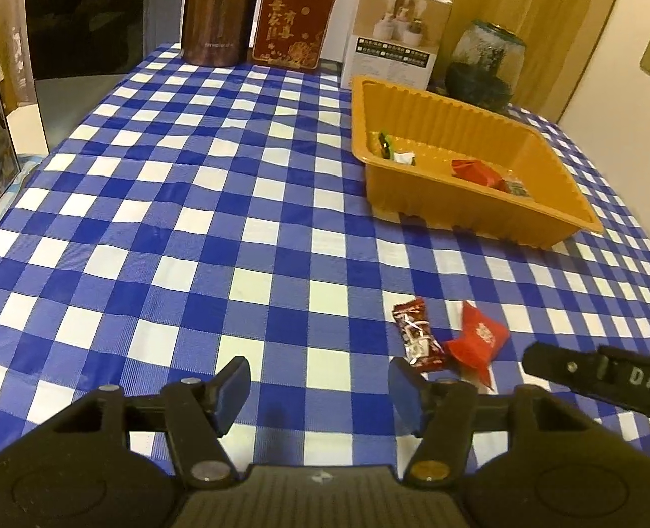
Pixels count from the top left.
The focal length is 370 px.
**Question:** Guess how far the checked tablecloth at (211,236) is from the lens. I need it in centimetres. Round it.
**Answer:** Depth: 28 centimetres.

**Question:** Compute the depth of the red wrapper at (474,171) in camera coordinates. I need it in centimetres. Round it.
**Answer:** 39 centimetres or so.

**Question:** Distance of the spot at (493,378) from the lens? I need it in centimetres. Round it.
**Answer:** The depth is 24 centimetres.

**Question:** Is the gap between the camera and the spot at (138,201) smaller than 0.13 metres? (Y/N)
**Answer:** N.

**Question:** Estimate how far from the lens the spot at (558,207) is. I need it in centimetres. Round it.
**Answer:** I'd estimate 37 centimetres.

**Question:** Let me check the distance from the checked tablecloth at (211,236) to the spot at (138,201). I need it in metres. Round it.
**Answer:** Roughly 0.08 metres.

